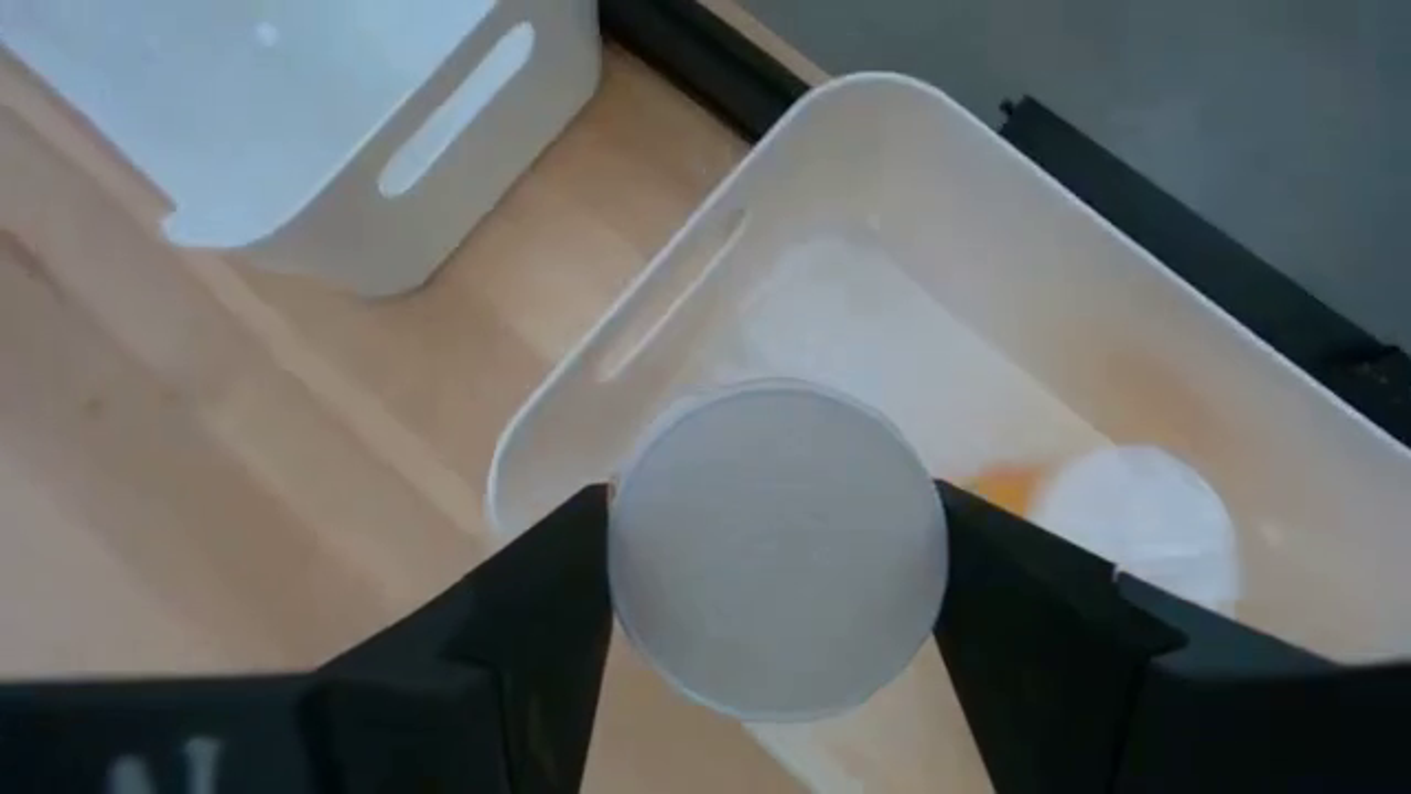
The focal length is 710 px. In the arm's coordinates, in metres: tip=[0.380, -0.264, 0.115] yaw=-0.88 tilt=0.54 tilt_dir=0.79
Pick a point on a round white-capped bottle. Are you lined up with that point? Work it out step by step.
Round white-capped bottle: pixel (777, 548)
Spot straight below the gripper: (767, 515)
Gap right in the image ≈ 0.000 m
Gap up in the image ≈ -0.004 m
Image right, in the arm's axes = (cos(yaw), sin(yaw)) = (cos(-0.88), sin(-0.88)) = (0.637, -0.771)
Image up, in the arm's axes = (-sin(yaw), cos(yaw)) = (0.771, 0.637)
Move = gap right × image right + gap up × image up = 0.000 × (0.637, -0.771) + (-0.004) × (0.771, 0.637) = (-0.003, -0.003) m
New position = tip + move = (0.380, -0.264) + (-0.003, -0.003) = (0.377, -0.267) m
Distance to move = √((-0.003)² + (-0.003)²) = 0.004 m
Lined up (within 0.02 m)? 0.004 < 0.02, so yes
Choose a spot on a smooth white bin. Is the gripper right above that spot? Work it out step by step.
Smooth white bin: pixel (660, 331)
Spot straight below the gripper: (767, 515)
Gap right in the image ≈ -0.026 m
Gap up in the image ≈ 0.050 m
Image right, in the arm's axes = (cos(yaw), sin(yaw)) = (cos(-0.88), sin(-0.88)) = (0.637, -0.771)
Image up, in the arm's axes = (-sin(yaw), cos(yaw)) = (0.771, 0.637)
Move = gap right × image right + gap up × image up = -0.026 × (0.637, -0.771) + 0.050 × (0.771, 0.637) = (0.022, 0.052) m
New position = tip + move = (0.380, -0.264) + (0.022, 0.052) = (0.402, -0.212) m
Distance to move = √(0.022² + 0.052²) = 0.056 m
Lined up (within 0.02 m)? 0.056 ≥ 0.02, so no
